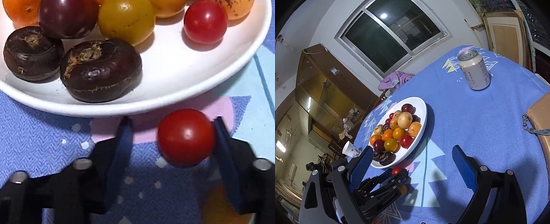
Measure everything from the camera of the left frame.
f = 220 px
Camera-to-white plate seen at (211, 80) range? In metres, please.
0.101

Determine the distance from the orange fruit seen at (222, 216) to the cherry tomato seen at (186, 142). In metres, please.
0.041

How much farther off is the spot at (150, 205) than the orange fruit seen at (222, 216)? In metres, please.
0.025

What's the camera-distance offset of the spot at (237, 34) beyond the cherry tomato seen at (186, 142)? In metres, please.
0.032

What distance is the spot at (89, 86) from the camera at? In metres, please.
0.109

what is distance between the white plate seen at (211, 80) and the spot at (199, 221)
In metres, please.
0.078

The spot at (193, 42) further away than the spot at (199, 221)? Return a boolean.
True

